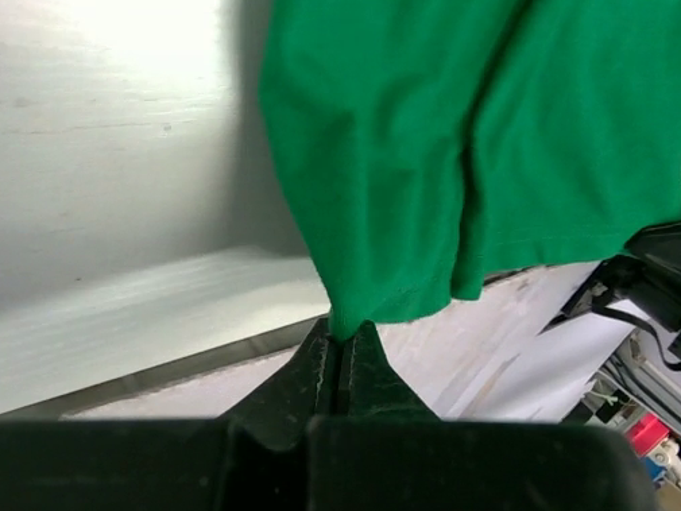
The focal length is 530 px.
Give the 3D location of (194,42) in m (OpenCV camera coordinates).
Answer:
(-0.032, -0.046, 0.117)

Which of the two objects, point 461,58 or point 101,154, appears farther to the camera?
point 461,58

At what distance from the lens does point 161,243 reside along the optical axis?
0.486 ft

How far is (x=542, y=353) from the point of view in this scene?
52.7 centimetres

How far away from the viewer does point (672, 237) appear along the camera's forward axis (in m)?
0.24

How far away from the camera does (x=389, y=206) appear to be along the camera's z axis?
167mm

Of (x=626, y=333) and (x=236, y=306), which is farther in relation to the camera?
(x=626, y=333)

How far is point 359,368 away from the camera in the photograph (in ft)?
0.34

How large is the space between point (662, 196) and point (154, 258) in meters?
0.22

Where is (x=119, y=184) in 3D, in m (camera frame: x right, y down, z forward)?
(-0.053, -0.017, 0.129)

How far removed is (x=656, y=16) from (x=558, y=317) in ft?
1.06

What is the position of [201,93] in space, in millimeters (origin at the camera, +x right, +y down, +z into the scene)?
(-32, -38, 126)

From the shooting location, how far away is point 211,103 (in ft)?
0.42

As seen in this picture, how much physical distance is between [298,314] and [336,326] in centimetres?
7.9

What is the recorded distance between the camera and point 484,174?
0.621 feet

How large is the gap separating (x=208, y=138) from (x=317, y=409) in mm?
80

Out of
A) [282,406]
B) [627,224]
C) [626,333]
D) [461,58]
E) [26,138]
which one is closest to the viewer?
[282,406]

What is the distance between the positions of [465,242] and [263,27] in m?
0.11

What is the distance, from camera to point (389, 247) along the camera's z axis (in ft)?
0.55

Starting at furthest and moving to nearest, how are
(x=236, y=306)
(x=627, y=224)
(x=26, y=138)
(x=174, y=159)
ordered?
(x=627, y=224) → (x=236, y=306) → (x=174, y=159) → (x=26, y=138)

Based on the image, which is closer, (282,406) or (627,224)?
(282,406)

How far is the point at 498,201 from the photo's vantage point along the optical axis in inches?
8.07

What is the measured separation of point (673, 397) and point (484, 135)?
2.436 feet
